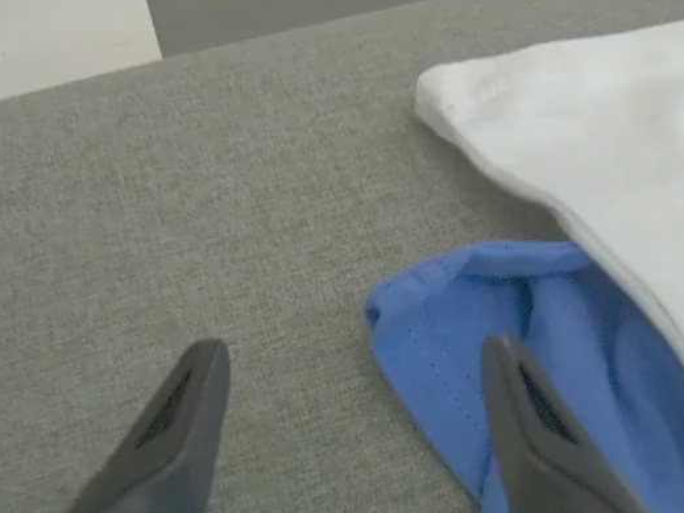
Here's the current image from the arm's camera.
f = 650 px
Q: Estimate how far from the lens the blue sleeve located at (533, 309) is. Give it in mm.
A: 161 mm.
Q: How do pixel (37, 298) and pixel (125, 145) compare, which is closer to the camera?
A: Pixel (37, 298).
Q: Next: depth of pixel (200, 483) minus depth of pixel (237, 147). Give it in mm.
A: -99 mm.
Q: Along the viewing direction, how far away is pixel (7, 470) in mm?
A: 140 mm.
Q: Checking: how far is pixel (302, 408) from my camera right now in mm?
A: 149 mm.
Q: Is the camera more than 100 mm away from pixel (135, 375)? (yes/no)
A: Yes.
